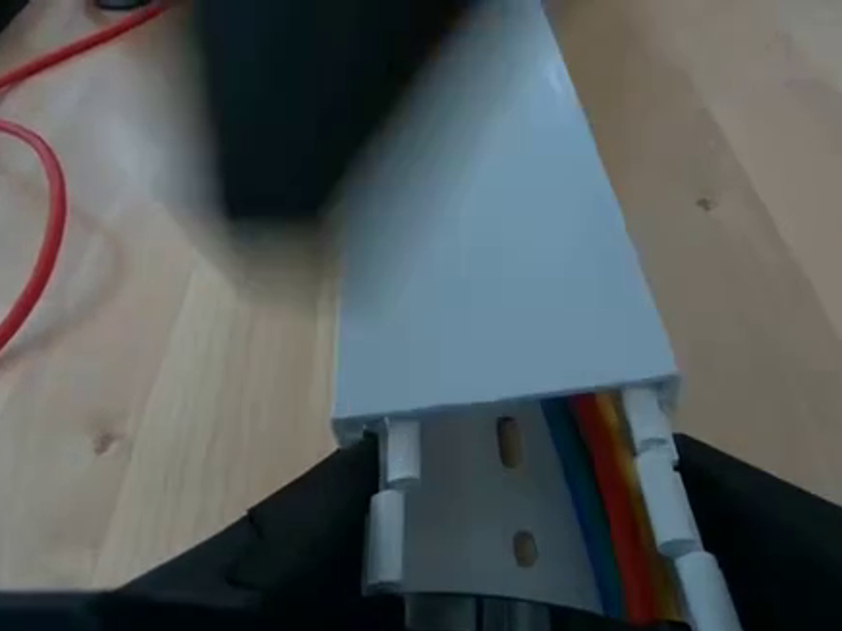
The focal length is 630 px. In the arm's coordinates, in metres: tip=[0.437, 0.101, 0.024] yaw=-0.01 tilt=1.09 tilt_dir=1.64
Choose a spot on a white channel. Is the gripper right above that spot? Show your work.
White channel: at (491, 251)
Where the gripper would land: (533, 462)
Gap right in the picture ≈ -0.003 m
Gap up in the picture ≈ 0.032 m
Picture right, in the arm's axes = (cos(yaw), sin(yaw)) = (cos(-0.01), sin(-0.01)) = (1.000, -0.010)
Picture up, in the arm's axes = (-sin(yaw), cos(yaw)) = (0.010, 1.000)
Move = gap right × picture right + gap up × picture up = -0.003 × (1.000, -0.010) + 0.032 × (0.010, 1.000) = (-0.003, 0.032) m
Target = tip + move = (0.437, 0.101) + (-0.003, 0.032) = (0.434, 0.133) m
Length of the move = √((-0.003)² + 0.032²) = 0.032 m
Lined up (within 0.02 m)? 0.032 ≥ 0.02, so no
